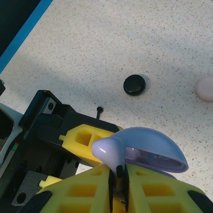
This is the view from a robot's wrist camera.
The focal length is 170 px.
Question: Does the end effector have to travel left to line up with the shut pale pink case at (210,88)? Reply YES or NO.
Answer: NO

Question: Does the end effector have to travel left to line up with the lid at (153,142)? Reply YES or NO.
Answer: NO

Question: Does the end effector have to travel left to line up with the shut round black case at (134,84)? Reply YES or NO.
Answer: NO

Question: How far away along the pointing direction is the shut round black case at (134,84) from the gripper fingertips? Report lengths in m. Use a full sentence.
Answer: Ignoring sideways offset, the shut round black case at (134,84) is ahead of the fingertips along the gripper's pointing direction by 0.292 meters.

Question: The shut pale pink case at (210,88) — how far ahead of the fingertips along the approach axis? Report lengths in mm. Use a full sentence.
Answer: The forward distance from the fingertips along the gripper's pointing direction to the shut pale pink case at (210,88) is 237 millimeters.

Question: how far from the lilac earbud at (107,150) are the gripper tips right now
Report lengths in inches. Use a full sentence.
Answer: The separation between the fingertips and the lilac earbud at (107,150) measures 0.8 inches.

